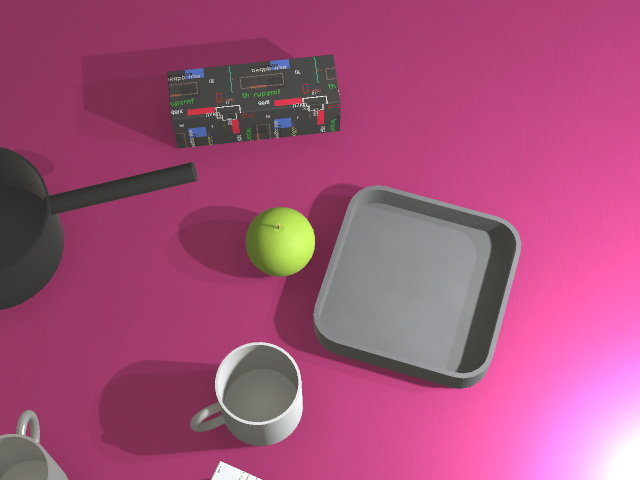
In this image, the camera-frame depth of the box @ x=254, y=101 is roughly 1.40m.
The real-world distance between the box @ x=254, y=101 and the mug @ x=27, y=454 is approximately 0.48m.
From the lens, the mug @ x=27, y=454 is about 1.27m away.
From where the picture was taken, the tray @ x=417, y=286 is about 1.37m away.
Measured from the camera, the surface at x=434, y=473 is 1.29m away.
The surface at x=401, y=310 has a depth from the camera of 1.36m.
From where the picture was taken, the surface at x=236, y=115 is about 1.40m away.
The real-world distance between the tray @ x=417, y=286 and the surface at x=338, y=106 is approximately 0.23m.
